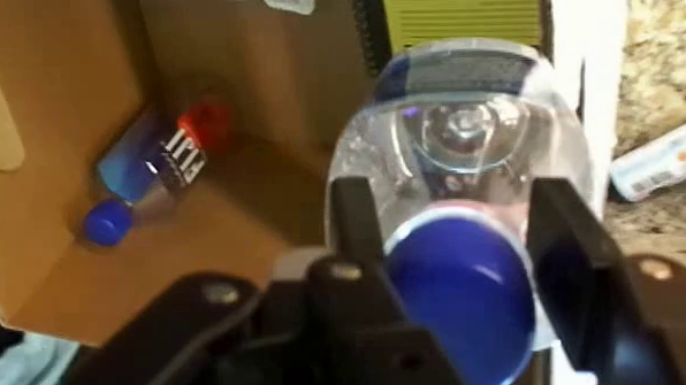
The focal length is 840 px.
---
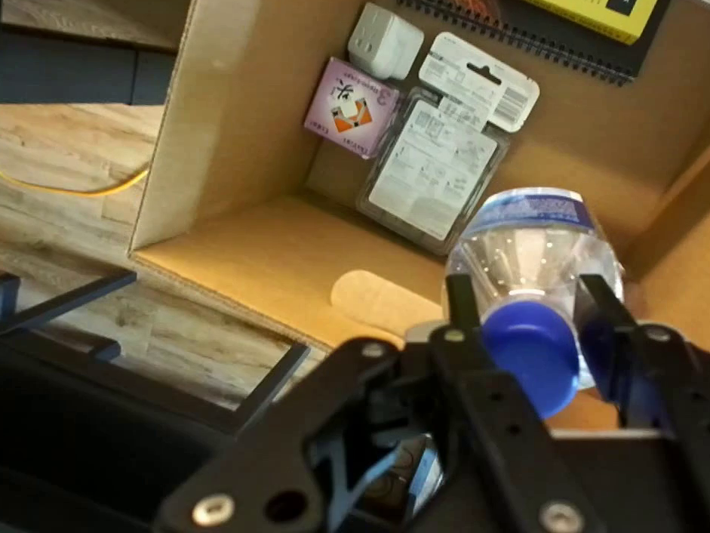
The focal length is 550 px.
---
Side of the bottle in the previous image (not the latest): left.
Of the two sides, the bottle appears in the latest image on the right.
